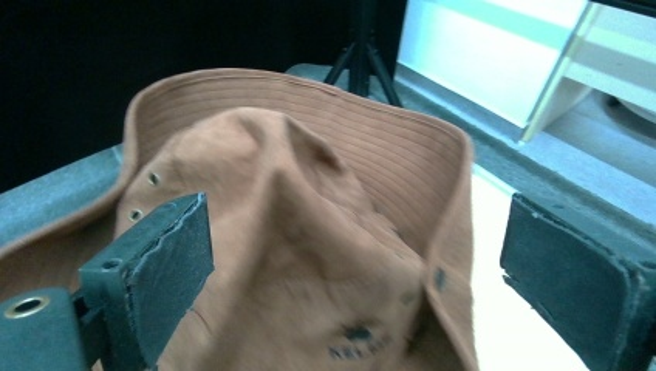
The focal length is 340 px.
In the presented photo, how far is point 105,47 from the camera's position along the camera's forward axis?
1.089m

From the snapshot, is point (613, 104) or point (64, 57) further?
point (613, 104)

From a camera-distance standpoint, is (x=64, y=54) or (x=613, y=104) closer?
(x=64, y=54)

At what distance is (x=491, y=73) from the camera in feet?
4.520

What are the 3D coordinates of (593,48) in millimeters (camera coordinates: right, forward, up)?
(865, 1086, 445)

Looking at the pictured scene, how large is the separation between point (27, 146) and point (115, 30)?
0.516 meters

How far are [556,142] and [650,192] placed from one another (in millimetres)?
358

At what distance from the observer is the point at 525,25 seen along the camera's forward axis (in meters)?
1.187

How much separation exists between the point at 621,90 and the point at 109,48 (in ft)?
5.510

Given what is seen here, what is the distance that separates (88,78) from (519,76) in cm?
156.2

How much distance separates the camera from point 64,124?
117.8 centimetres

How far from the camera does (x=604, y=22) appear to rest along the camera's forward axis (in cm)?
102.8

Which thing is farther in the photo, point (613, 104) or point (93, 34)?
point (613, 104)

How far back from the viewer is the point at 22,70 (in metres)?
1.001

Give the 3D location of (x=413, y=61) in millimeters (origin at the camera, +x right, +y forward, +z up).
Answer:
(416, 1617, 599)

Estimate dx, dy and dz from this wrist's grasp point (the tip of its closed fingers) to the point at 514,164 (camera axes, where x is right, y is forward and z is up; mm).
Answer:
(747, 1241, 89)

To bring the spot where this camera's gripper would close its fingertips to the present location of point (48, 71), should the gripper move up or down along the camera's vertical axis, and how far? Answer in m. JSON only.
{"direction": "up", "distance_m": 0.360}

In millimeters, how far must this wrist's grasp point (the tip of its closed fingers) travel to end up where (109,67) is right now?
1334

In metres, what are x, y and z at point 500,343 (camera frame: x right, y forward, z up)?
(0.200, 0.385, -0.183)

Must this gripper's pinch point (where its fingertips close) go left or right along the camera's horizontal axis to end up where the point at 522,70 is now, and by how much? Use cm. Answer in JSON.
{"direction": "right", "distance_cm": 73.9}

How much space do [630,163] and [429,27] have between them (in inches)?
38.83

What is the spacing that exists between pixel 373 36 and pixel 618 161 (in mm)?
1123

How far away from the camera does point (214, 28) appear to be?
125.6 cm

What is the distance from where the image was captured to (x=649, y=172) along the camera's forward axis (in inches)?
51.42

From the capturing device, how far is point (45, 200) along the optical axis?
133.0 centimetres
